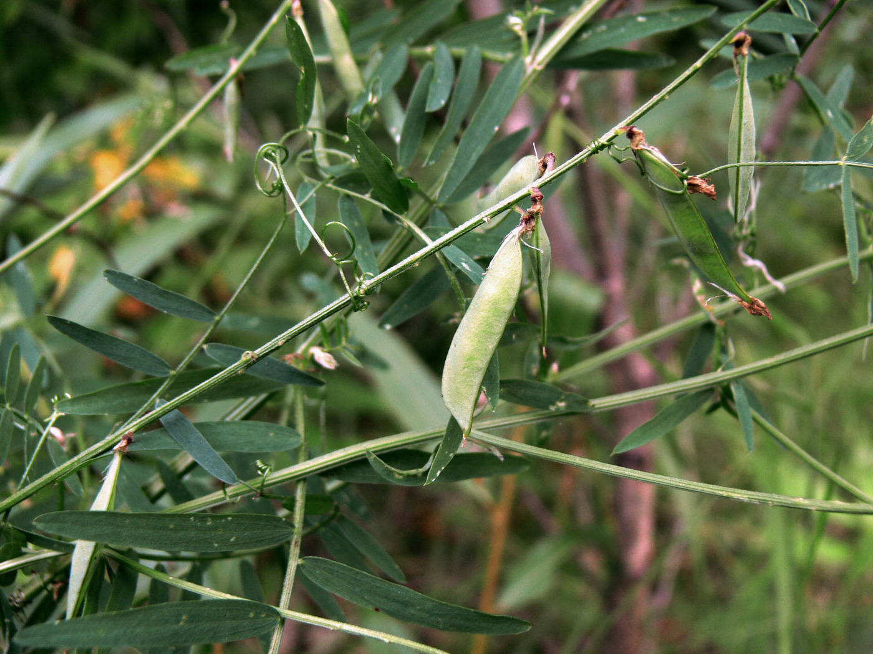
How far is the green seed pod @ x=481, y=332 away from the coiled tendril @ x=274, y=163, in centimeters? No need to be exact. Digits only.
4

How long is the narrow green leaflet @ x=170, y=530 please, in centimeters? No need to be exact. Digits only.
3

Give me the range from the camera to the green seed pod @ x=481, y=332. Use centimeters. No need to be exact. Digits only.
9

